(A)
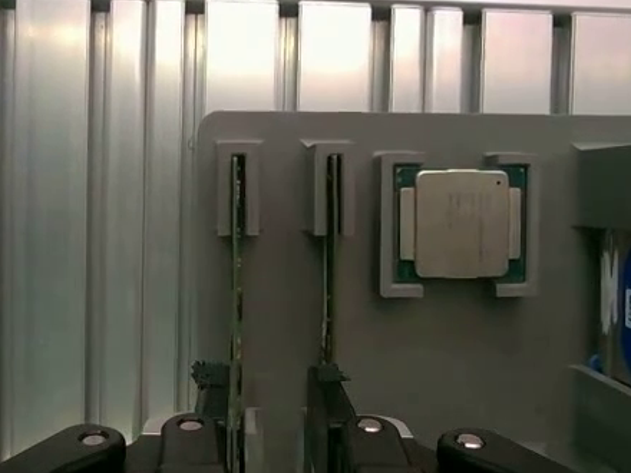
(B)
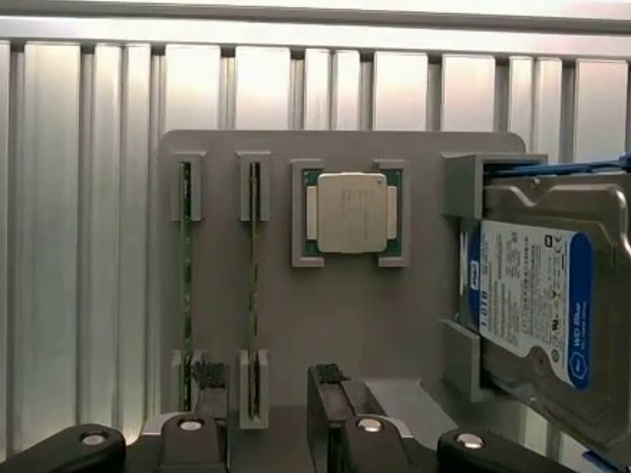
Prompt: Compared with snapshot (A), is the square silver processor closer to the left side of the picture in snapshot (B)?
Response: yes

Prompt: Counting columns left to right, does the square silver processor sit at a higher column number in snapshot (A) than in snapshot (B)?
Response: yes

